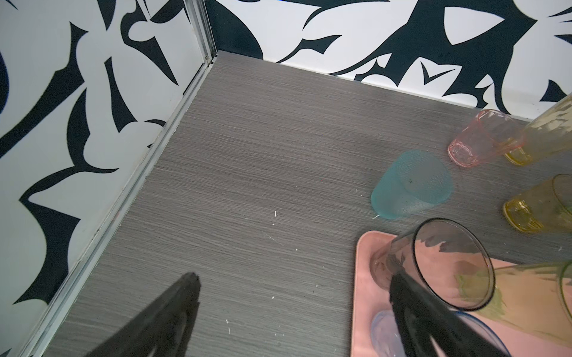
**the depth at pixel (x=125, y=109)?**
Judging by eye, pixel (x=125, y=109) is 37.6 cm from the camera.

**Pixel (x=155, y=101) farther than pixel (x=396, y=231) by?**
The distance from the camera to pixel (x=155, y=101) minus the distance to pixel (x=396, y=231) comes out to 8.2 cm.

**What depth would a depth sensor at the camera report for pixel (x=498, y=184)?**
Along the camera's viewing axis, pixel (x=498, y=184) is 42.4 cm out.

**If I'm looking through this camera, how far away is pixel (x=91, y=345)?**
Measured from the camera, pixel (x=91, y=345) is 26.3 cm away.

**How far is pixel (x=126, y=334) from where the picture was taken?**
In this image, the depth of pixel (x=126, y=334) is roughly 6.3 cm.

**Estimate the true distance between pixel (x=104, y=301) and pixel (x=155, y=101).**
The straight-line distance between pixel (x=104, y=301) and pixel (x=155, y=101) is 35.9 cm.

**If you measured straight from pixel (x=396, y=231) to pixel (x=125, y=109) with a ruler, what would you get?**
The distance from pixel (x=396, y=231) to pixel (x=125, y=109) is 54.8 cm.

